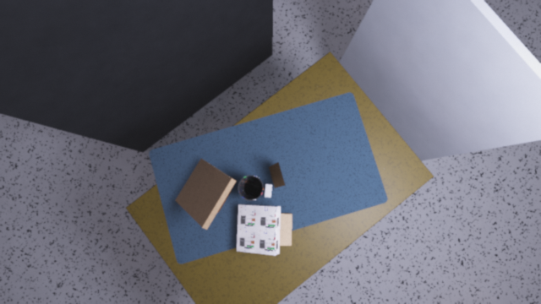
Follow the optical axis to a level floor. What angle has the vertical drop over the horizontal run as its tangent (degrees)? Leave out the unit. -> 84
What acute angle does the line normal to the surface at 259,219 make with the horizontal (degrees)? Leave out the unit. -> 68
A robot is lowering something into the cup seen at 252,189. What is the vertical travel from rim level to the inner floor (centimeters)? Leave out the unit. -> 10.4
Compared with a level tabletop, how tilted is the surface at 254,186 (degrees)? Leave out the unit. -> 1
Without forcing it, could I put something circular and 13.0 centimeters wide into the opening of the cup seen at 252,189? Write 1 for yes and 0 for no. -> 0
